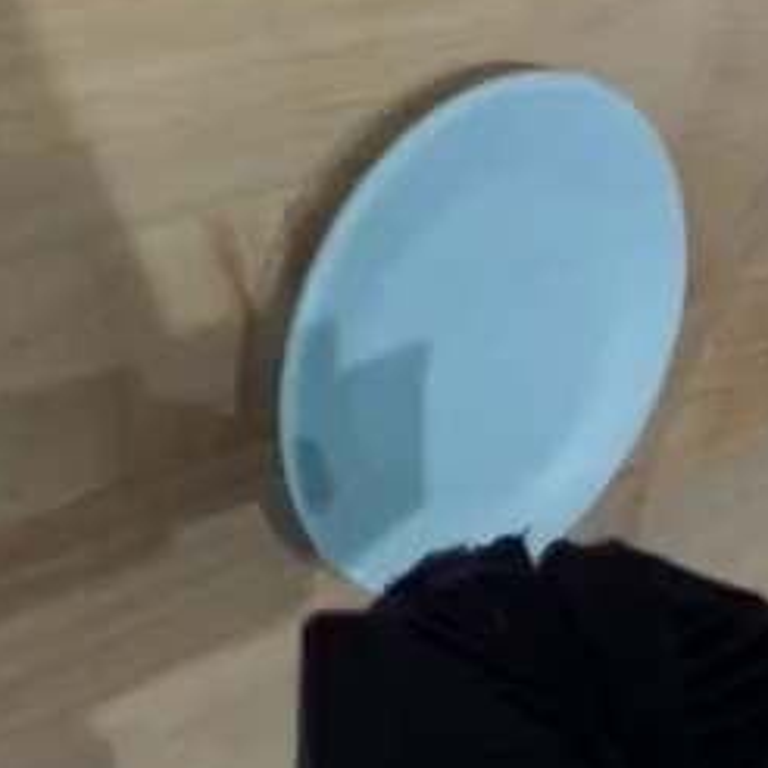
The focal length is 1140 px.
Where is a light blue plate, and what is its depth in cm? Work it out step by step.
Location: (494, 285)
Endpoints: (358, 582), (605, 88)
Size in pixels = sqrt((605 - 358)**2 + (582 - 88)**2) = 552 px
True size ~ 11.2 cm
Depth = focal length * true size / size in pixels = 1140 * 11.2 / 552 = 23.1 cm
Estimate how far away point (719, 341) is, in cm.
29.9
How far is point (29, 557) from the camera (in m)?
0.201
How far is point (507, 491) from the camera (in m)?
0.264
